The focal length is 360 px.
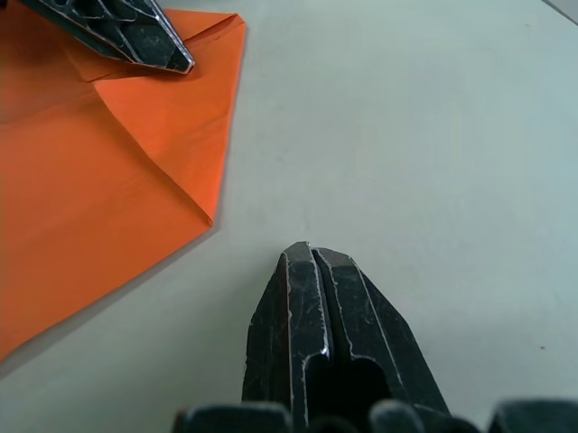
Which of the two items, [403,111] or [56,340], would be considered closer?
[56,340]

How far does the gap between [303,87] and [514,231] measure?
9.1cm

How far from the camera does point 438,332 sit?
0.312 ft

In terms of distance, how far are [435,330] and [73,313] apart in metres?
0.098

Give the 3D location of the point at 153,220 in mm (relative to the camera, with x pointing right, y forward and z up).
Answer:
(-42, 109, -1)

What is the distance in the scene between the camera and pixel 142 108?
0.416ft

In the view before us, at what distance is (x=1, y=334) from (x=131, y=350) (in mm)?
34

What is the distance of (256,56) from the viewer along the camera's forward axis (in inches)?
5.74

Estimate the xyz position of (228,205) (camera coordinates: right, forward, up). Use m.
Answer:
(-0.019, 0.112, 0.004)

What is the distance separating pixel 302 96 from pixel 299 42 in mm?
33

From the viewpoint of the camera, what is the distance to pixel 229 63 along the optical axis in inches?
5.65

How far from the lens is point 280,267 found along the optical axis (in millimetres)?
78

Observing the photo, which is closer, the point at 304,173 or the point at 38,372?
the point at 38,372

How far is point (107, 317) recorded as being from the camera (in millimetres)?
94

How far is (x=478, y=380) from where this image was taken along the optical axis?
3.50 inches

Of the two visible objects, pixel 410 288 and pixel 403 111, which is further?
pixel 403 111

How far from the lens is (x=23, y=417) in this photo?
8.3 centimetres

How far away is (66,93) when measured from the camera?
0.130m

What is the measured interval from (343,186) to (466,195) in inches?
1.63

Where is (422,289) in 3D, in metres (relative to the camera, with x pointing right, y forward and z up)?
(0.039, 0.101, -0.021)

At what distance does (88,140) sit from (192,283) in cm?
6.7
